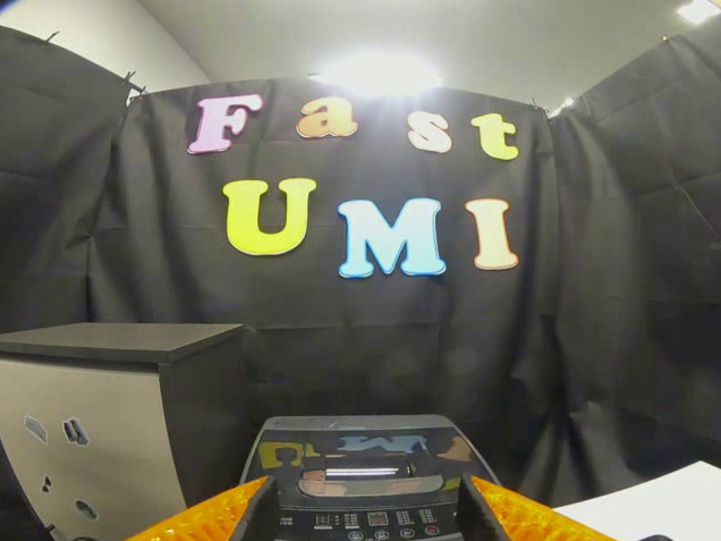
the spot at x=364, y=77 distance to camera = 147 centimeters.
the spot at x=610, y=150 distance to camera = 113 centimeters.
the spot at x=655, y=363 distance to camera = 87 centimeters.
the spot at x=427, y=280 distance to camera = 128 centimeters.
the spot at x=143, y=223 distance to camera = 117 centimeters.
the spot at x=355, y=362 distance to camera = 121 centimeters.
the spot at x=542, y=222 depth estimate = 135 centimeters.
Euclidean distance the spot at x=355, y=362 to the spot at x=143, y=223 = 95 centimeters.
